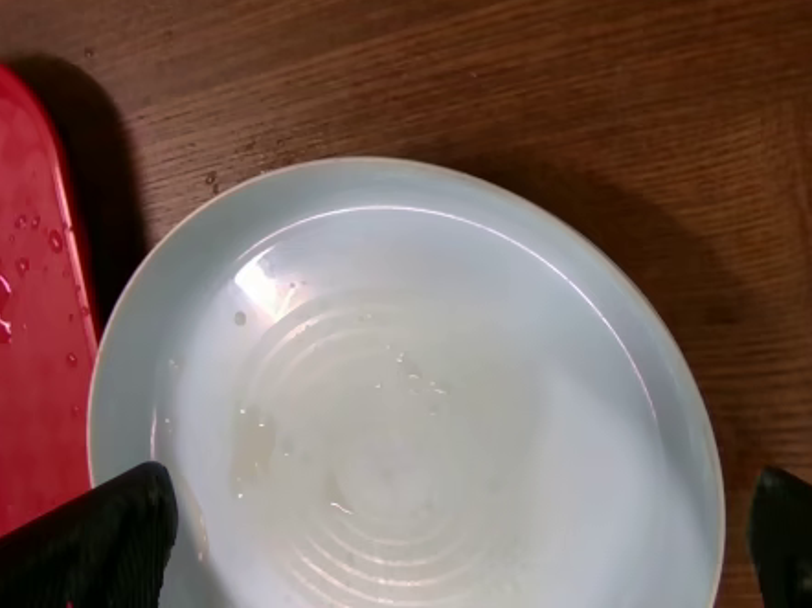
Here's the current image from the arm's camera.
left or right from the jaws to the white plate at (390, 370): left
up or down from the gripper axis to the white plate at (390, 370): down
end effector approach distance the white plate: 8 cm
